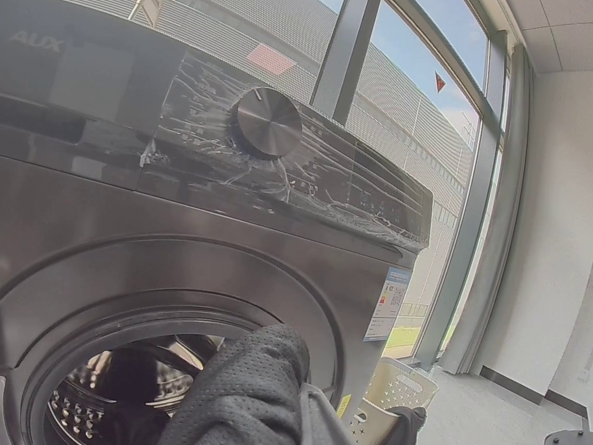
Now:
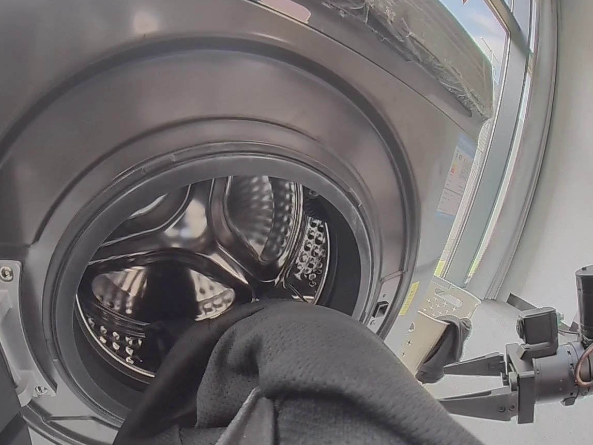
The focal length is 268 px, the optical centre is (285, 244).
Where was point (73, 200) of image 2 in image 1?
[47, 344]
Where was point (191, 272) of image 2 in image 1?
[153, 360]
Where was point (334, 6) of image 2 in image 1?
[256, 194]
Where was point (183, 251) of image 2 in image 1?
[145, 341]
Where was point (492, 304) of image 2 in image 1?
[464, 378]
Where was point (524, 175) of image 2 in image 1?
[494, 253]
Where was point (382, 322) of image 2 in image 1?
hidden
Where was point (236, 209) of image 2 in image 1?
hidden
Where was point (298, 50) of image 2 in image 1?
[222, 237]
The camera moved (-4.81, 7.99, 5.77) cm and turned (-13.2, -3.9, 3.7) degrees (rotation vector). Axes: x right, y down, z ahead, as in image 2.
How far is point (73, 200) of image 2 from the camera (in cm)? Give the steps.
Same point in image 1: (47, 344)
Lens distortion: too large to triangulate
Estimated depth ≈ 13.9 cm
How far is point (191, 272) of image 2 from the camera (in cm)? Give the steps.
Same point in image 1: (153, 360)
Lens distortion: too large to triangulate
Estimated depth ≈ 51.6 cm
